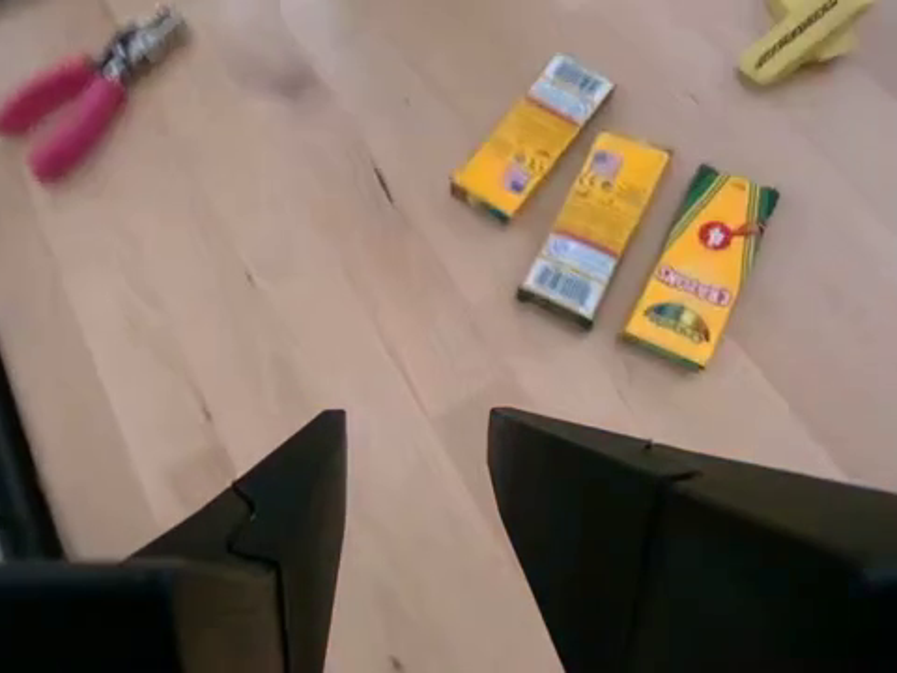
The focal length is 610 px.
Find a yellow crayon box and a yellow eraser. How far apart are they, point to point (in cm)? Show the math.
Yellow crayon box: at (709, 255), depth ≈ 28.3 cm
Yellow eraser: at (783, 49), depth ≈ 30.7 cm
Offset in the image plane ≈ 12.0 cm
Depth offset = 30.7 − 28.3 = 2.4 cm
Straight-line distance = √(offset in the image plane² + depth offset²) = √(12.0² + 2.4²) = 12.2 cm
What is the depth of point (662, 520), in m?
0.06
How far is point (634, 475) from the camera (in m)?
0.07
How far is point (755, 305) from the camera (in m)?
0.28
